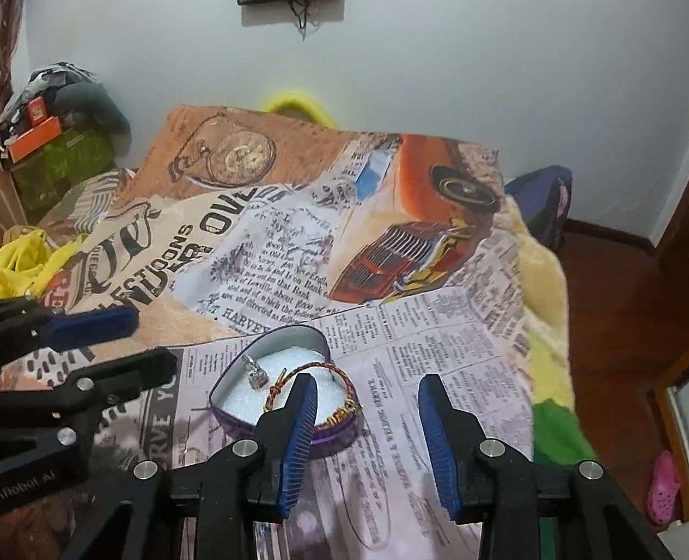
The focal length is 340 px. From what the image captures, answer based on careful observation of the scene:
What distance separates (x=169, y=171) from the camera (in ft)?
1.832

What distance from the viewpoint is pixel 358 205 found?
51.2 centimetres

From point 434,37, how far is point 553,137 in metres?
0.672

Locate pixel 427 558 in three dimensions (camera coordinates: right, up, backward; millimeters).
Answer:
(44, -155, -136)

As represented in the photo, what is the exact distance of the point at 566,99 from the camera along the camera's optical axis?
105.3cm

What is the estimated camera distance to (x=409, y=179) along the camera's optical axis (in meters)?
0.608

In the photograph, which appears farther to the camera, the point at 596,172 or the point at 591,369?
the point at 596,172

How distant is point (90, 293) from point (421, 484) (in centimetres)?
38.5

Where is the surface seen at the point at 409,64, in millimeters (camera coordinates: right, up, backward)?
(238, 849, -1102)

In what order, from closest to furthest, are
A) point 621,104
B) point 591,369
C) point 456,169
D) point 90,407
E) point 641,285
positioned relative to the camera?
point 90,407
point 456,169
point 591,369
point 621,104
point 641,285

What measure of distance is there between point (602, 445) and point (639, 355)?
0.497 meters

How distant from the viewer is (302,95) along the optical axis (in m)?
1.240

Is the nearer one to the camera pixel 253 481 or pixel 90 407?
pixel 253 481

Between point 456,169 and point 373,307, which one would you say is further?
point 456,169

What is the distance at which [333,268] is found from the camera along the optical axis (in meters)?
0.336

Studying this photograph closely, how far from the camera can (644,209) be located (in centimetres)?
129.5

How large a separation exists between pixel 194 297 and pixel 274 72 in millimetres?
1242

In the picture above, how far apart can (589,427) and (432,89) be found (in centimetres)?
133.1

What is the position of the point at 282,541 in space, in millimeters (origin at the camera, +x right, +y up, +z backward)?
(-39, -150, -150)

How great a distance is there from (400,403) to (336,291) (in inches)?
5.24

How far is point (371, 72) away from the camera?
1147 millimetres

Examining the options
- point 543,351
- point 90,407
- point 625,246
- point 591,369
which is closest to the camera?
point 90,407

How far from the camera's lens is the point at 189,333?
0.927 ft
